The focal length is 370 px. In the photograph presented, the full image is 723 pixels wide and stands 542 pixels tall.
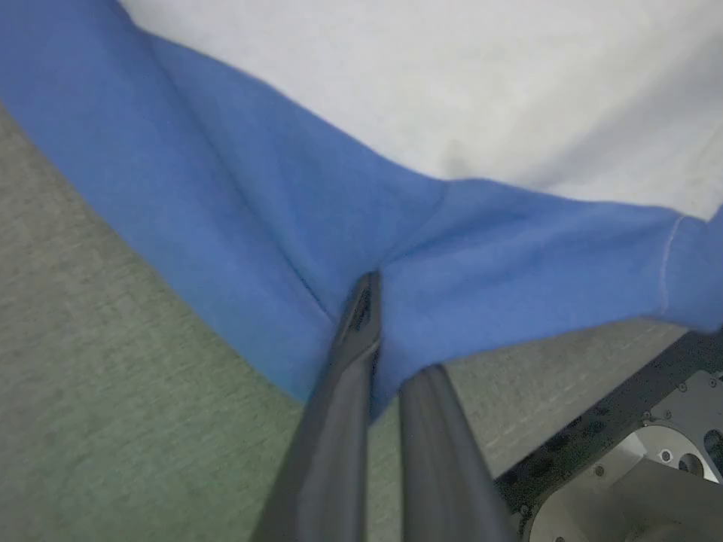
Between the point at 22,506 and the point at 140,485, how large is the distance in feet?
0.11

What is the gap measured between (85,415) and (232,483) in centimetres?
4.6

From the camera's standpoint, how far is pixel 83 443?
10.6 cm

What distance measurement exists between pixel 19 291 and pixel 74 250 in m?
0.02

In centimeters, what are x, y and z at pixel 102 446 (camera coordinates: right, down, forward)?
(-7.4, 5.0, 10.6)

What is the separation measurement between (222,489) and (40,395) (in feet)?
0.19

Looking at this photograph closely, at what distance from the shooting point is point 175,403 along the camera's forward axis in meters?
0.11

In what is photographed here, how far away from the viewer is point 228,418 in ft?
0.36

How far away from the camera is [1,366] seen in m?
0.10

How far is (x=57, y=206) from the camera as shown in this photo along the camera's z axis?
10.7cm

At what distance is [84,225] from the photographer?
0.352ft

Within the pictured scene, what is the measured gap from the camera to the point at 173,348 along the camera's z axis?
0.356 ft

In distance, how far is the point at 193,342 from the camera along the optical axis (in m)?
0.11

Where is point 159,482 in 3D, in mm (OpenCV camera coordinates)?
(-58, 61, 108)

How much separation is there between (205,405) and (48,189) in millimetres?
78

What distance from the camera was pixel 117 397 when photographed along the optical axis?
0.350 ft

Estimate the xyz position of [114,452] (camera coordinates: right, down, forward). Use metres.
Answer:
(-0.071, 0.052, 0.106)

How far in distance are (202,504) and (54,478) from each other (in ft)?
0.14
